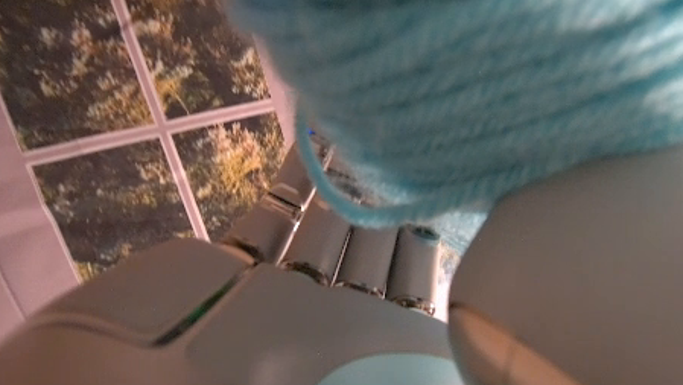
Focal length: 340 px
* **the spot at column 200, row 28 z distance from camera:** 408 mm.
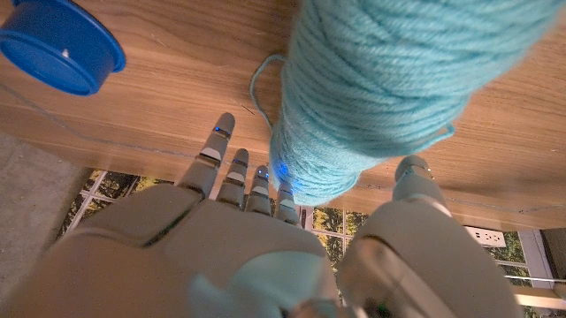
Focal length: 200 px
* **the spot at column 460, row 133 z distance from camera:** 259 mm.
